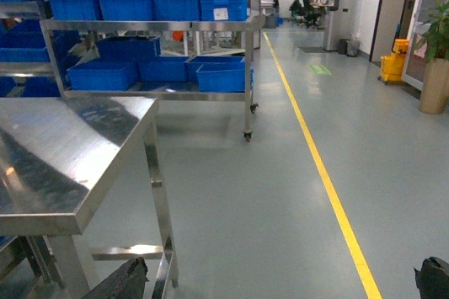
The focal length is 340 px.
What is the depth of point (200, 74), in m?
2.568
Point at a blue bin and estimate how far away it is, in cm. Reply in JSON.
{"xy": [114, 11], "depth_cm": 238.3}
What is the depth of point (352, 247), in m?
1.641
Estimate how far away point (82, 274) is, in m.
0.548
